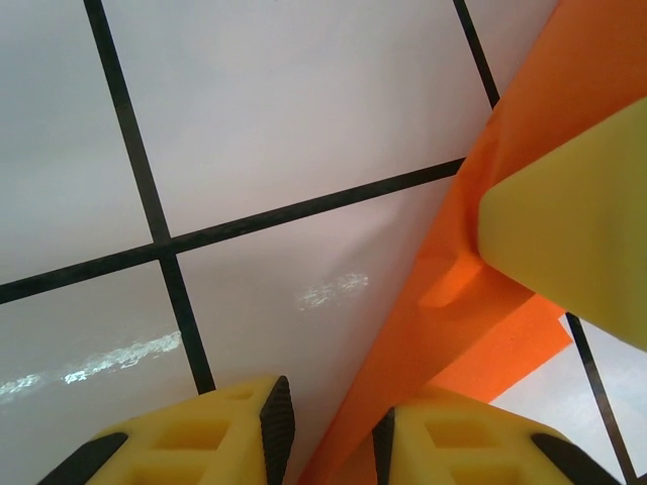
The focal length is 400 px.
> If you measured from the camera, would pixel <234, 422> or pixel <289, 232> be closer? Answer in a sentence.
Pixel <234, 422> is the nearer one.
> the depth at pixel <339, 209> in mm? Roughly is fine. Tell me briefly.
Somewhere near 103 mm.
> Guess how far pixel <295, 347> is from the lens. Report lengths in mm. Roughly is fine. Answer in a sentence.
Its depth is about 96 mm.
> Looking from the camera, how much further away is pixel <517, 25> than pixel <189, 266> in mm? Roughly is fine. Tell me briefly.
Close to 30 mm.
> Please report the distance between the lens and pixel <544, 285>. Report lengths in mm. Roughly is fine. Tell me briefly.
About 68 mm.
> Q: distance between pixel <234, 422> and pixel <289, 232> in mm? Roughly is fine. Tell me briefly.
Best guess: 47 mm.
> Can you estimate how far pixel <517, 25> is from pixel <295, 347> in mm? Roughly is fine. Answer in a sentence.
The distance is about 118 mm.
